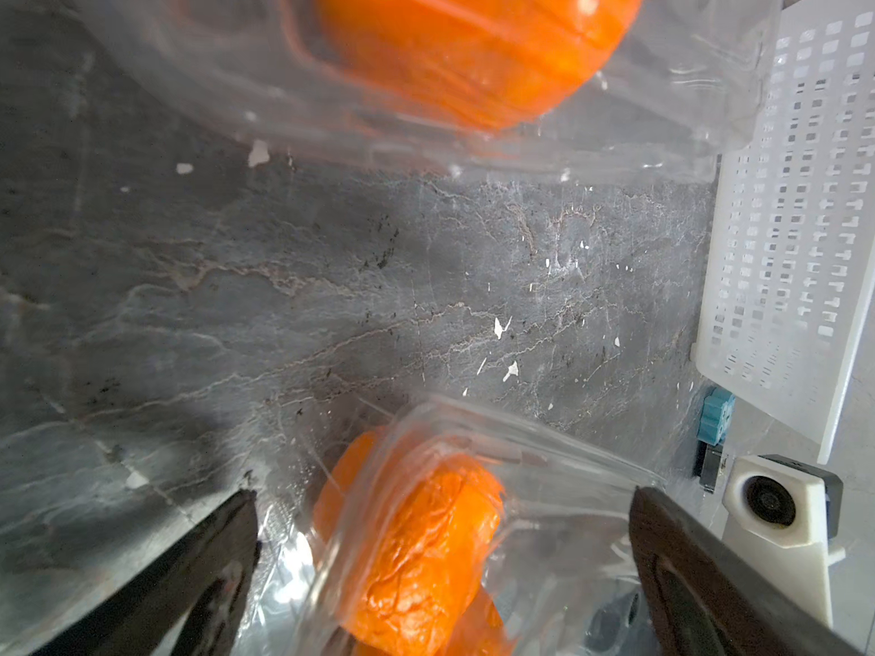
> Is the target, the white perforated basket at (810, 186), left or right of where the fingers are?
right
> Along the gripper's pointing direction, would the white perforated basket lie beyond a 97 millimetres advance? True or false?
True
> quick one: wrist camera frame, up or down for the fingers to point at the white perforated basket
up
